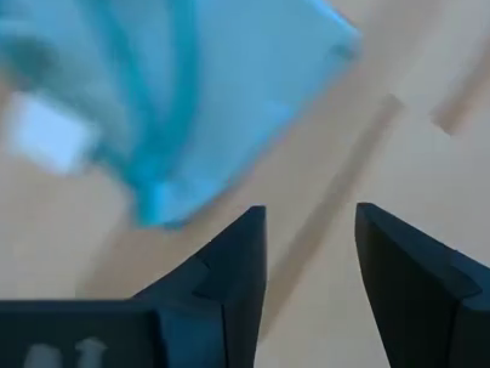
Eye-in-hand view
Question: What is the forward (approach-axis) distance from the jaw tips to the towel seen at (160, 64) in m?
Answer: The remaining forward travel before the fingers are even with the towel seen at (160, 64) is 0.156m.

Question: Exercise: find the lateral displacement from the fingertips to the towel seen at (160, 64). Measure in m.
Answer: For the fingers to line up with the towel seen at (160, 64), the hand should shift 0.082m left.

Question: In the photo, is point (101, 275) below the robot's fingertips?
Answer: Yes.

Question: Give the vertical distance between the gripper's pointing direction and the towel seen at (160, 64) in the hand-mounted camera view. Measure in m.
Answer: The TCP, moving up or down in the tool frame to center on the towel seen at (160, 64), needs to go 0.023m up.

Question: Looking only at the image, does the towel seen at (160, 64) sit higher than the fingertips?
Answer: Yes.

